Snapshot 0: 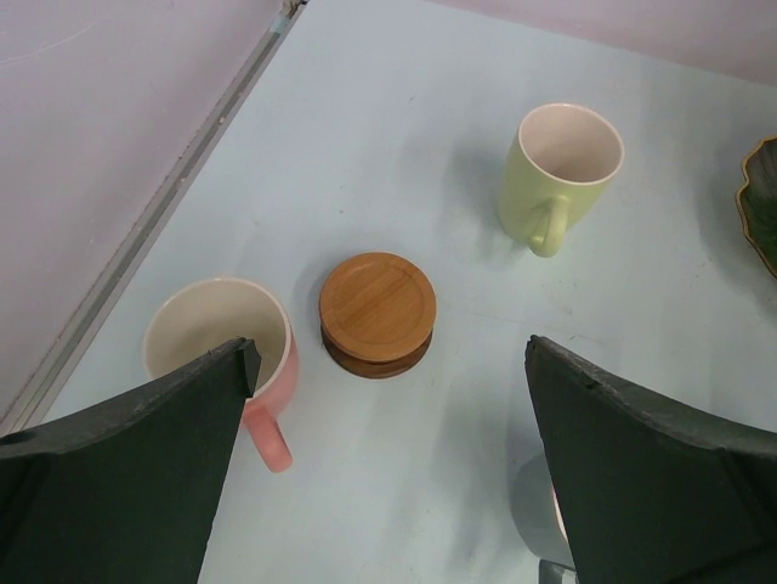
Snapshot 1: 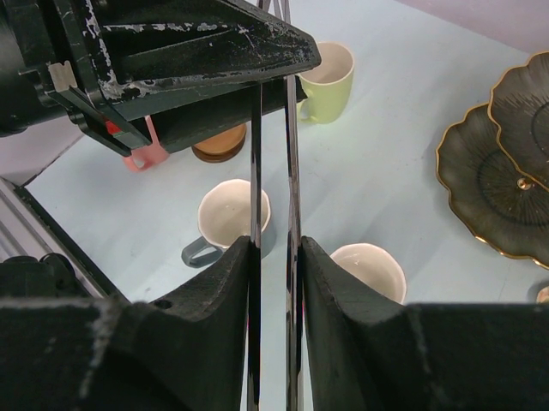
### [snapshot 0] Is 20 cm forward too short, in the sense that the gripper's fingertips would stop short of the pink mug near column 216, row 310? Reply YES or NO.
NO

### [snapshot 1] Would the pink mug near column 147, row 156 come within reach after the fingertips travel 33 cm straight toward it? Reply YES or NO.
NO

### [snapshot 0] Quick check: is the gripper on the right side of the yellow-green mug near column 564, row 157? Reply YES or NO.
NO

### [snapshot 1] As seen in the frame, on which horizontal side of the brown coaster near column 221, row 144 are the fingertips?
Right

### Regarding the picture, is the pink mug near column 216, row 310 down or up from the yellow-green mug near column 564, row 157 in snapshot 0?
Down

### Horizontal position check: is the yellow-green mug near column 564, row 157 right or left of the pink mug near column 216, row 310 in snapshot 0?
Right

